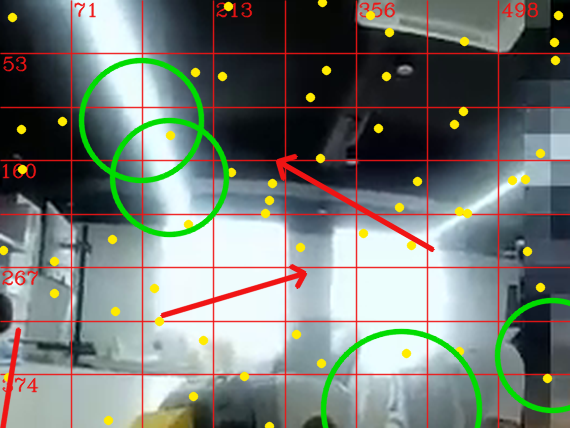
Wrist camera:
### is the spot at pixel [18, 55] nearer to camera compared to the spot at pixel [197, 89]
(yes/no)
yes

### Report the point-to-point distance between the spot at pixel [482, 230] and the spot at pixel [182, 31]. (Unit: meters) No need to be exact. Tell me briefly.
About 4.4 metres, straight-line.

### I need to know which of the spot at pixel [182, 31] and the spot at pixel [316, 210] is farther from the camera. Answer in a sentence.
That would be the spot at pixel [316, 210].

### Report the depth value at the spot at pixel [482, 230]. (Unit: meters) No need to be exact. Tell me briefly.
About 5.5 metres from the camera.

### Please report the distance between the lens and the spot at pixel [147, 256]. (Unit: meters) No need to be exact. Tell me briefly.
Looks like 4.9 metres.

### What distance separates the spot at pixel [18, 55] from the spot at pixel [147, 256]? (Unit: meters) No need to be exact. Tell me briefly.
~2.9 metres

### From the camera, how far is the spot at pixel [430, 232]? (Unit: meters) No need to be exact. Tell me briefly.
Roughly 5.5 metres.

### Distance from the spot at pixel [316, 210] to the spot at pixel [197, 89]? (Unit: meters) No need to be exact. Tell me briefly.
Around 2.5 metres.

